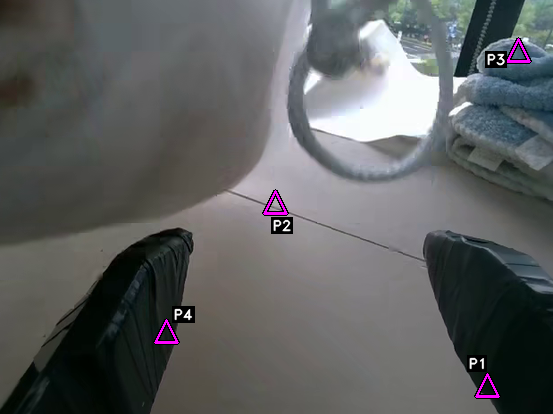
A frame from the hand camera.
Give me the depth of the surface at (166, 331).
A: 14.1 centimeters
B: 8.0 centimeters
B
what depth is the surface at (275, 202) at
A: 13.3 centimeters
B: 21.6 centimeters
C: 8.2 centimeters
B
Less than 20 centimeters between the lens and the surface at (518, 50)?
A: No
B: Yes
A
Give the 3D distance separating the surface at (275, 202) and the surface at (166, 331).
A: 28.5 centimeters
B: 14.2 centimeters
B
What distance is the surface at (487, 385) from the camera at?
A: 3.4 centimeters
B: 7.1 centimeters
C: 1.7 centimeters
B
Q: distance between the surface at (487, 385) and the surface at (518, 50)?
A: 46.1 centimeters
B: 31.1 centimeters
B
